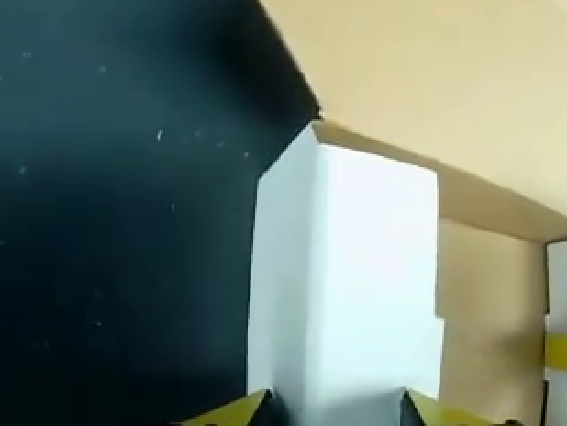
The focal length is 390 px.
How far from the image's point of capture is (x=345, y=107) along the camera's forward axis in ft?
0.361

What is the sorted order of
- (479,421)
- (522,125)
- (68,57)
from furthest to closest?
(522,125)
(68,57)
(479,421)

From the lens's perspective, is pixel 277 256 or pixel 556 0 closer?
pixel 277 256

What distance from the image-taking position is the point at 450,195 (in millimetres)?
149

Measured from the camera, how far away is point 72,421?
3.85 inches

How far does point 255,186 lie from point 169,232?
0.036 meters

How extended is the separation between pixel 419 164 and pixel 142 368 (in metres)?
0.115

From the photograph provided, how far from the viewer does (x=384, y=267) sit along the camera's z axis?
106 millimetres

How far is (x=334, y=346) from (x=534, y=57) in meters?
0.171

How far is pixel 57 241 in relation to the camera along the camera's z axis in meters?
0.109

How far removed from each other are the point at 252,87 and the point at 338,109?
0.052 meters

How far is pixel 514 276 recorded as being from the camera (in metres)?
0.192

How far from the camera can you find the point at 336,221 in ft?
0.337

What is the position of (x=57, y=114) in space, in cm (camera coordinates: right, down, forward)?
(-8.0, -3.6, 11.7)

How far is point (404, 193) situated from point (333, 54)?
0.047 m

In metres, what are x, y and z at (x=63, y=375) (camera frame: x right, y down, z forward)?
(-0.072, 0.048, 0.101)

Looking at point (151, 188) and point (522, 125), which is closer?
point (151, 188)

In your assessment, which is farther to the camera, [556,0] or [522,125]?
[556,0]

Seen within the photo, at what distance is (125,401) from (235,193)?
0.080 m

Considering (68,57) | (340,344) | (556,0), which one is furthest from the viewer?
(556,0)

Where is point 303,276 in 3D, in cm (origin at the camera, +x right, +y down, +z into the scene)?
(0.5, 1.7, 10.2)

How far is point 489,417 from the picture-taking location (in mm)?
164

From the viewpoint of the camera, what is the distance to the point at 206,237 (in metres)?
0.129
